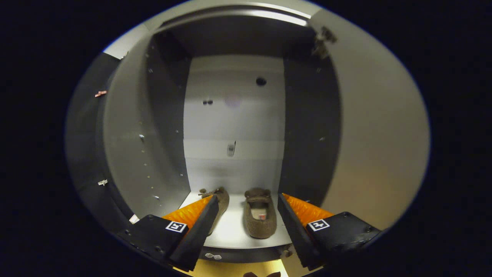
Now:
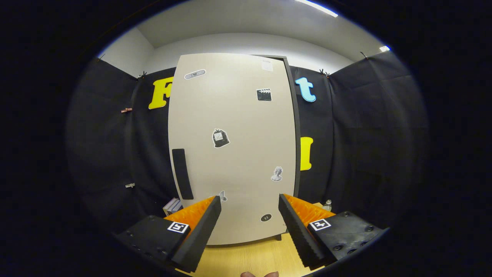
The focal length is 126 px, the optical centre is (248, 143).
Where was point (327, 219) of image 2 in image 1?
on the gripper
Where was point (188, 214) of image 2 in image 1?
on the gripper
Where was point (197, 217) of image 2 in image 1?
on the gripper
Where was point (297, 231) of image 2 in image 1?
on the gripper
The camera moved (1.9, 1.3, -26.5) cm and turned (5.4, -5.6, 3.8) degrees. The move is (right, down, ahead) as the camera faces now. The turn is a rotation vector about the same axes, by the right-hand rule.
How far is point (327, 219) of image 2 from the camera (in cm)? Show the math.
In image 1: it moves with the camera, so can't triangulate
Depth by eye ≈ 6.2 cm
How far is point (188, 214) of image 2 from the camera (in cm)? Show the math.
In image 1: it moves with the camera, so can't triangulate
Depth by eye ≈ 8.6 cm
